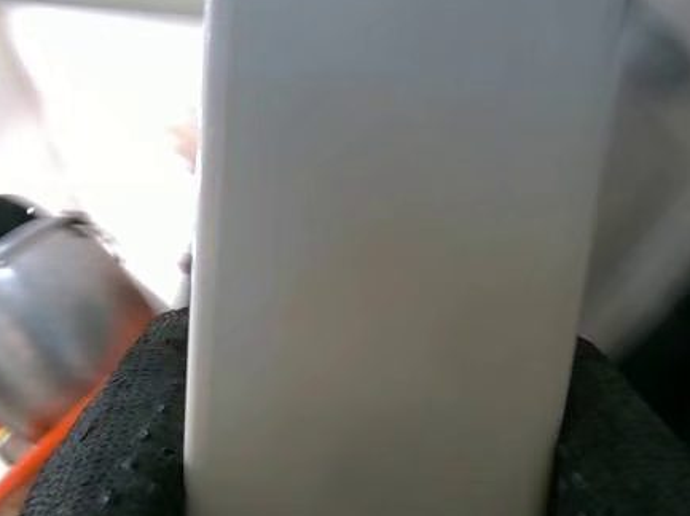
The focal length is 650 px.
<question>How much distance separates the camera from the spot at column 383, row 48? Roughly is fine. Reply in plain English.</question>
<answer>The range from the camera to the spot at column 383, row 48 is 57 millimeters.</answer>
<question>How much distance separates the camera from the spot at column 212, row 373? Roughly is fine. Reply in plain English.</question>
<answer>The range from the camera to the spot at column 212, row 373 is 60 millimeters.</answer>
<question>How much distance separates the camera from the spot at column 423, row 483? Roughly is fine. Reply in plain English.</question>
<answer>The range from the camera to the spot at column 423, row 483 is 62 millimeters.</answer>
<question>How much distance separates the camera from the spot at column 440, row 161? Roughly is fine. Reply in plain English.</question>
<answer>The range from the camera to the spot at column 440, row 161 is 58 millimeters.</answer>
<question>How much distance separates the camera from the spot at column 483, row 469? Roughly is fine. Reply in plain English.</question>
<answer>The range from the camera to the spot at column 483, row 469 is 63 millimeters.</answer>
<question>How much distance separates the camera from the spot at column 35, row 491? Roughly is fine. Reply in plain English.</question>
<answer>The range from the camera to the spot at column 35, row 491 is 58 millimeters.</answer>
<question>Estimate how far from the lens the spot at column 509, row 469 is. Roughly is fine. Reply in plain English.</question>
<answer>Looking through the camera, the spot at column 509, row 469 is about 63 millimeters away.</answer>
